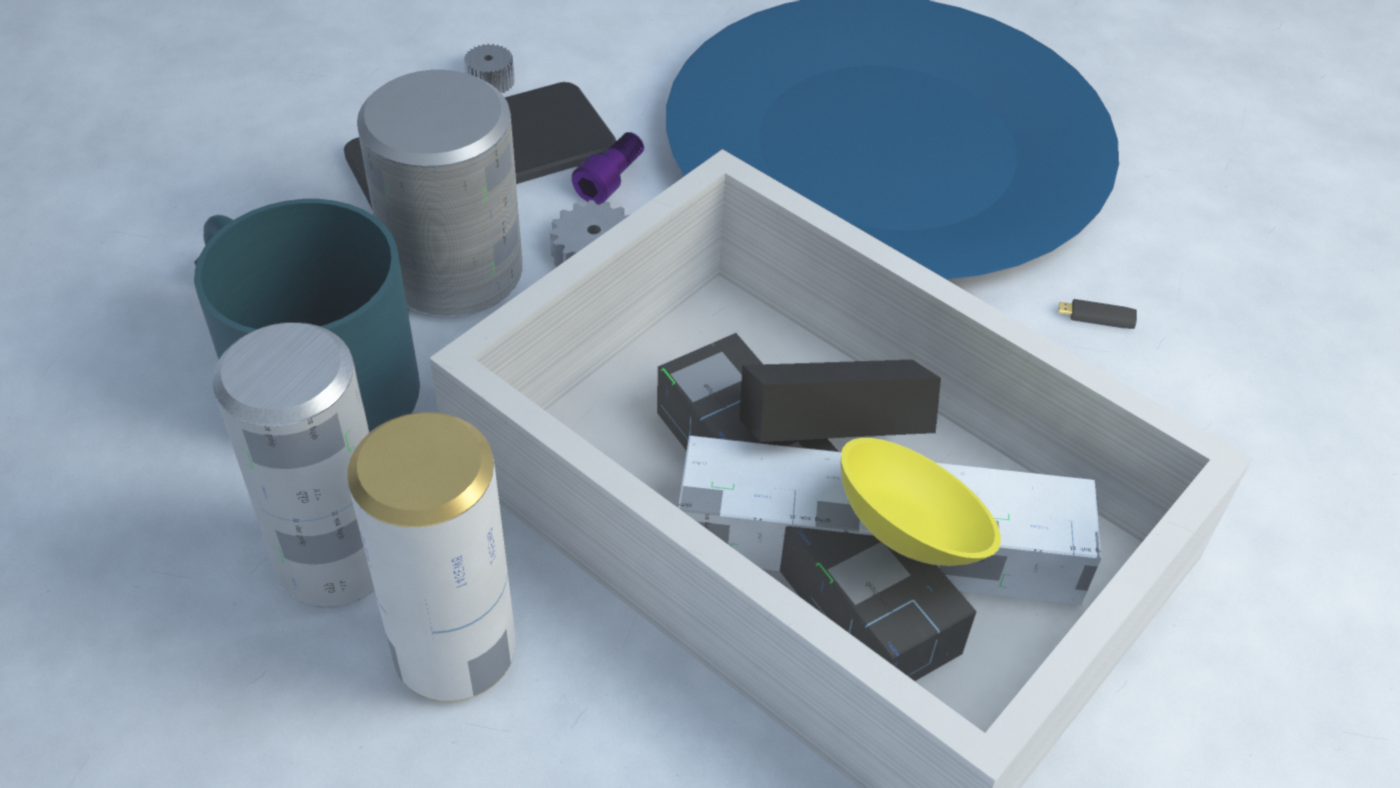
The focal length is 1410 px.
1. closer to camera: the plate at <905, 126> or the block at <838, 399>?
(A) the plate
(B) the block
B
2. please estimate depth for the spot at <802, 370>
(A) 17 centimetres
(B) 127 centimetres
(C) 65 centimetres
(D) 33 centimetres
C
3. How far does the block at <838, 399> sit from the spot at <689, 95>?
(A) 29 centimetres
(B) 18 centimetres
A
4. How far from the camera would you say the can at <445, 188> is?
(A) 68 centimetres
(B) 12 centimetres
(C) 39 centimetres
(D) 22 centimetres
A
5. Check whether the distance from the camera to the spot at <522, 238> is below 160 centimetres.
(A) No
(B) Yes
B
